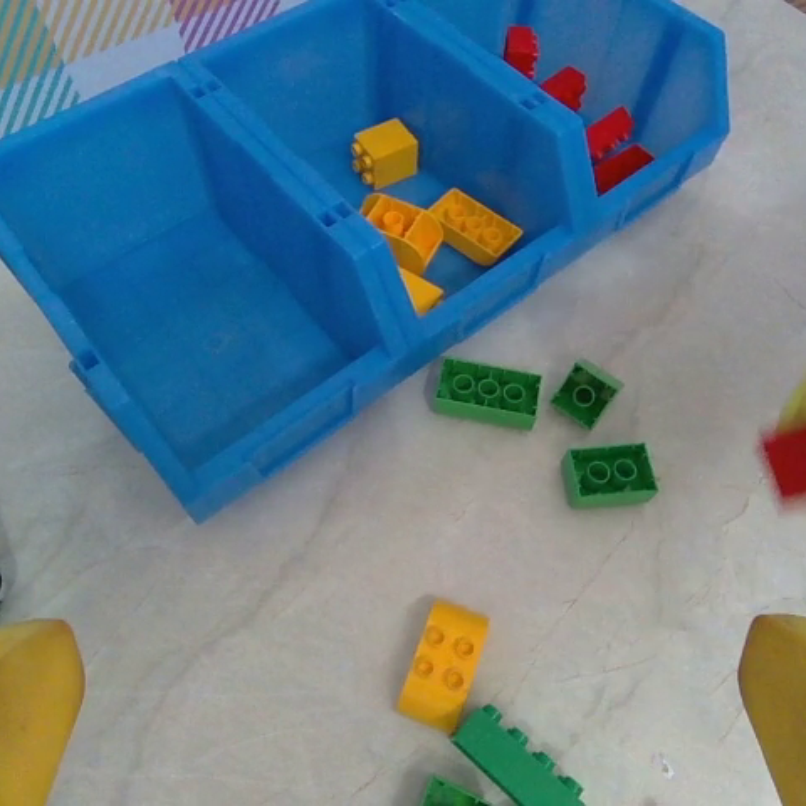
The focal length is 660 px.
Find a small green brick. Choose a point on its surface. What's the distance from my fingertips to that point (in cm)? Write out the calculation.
Where the fingertips would meet: pixel (409, 654), depth: about 9.3 cm
Small green brick: pixel (601, 477), depth: about 39.0 cm
Ahead = object depth - fingertip depth = 39.0 - 9.3 = 29.7 cm
Right of the fingertips: about 11.6 cm
Down from the fingertips: about 0.8 cm
Distance = sqrt(ahead^2 + right^2 + down^2) = sqrt(29.7^2 + 11.6^2 + 0.8^2) = 31.9 cm
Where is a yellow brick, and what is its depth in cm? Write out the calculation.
Location: (440, 675)
Edge pixels: (424, 722), (465, 610)
Size in pixels = sqrt((465 - 424)^2 + (722 - 610)^2) = 119 px
Actual size: about 5.9 cm
Distance from the camera = focal length * actual size / size in pixels = 660 * 5.9 / 119 = 32.7 cm
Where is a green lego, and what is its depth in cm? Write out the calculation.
Location: (586, 390)
Edge pixels: (570, 418), (602, 370)
Size in pixels = sqrt((602 - 570)^2 + (418 - 370)^2) = 58 px
Actual size: about 3.5 cm
Distance from the camera = focal length * actual size / size in pixels = 660 * 3.5 / 58 = 39.8 cm
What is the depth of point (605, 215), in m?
0.433
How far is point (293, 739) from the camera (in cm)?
33.7
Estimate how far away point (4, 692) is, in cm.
7.7
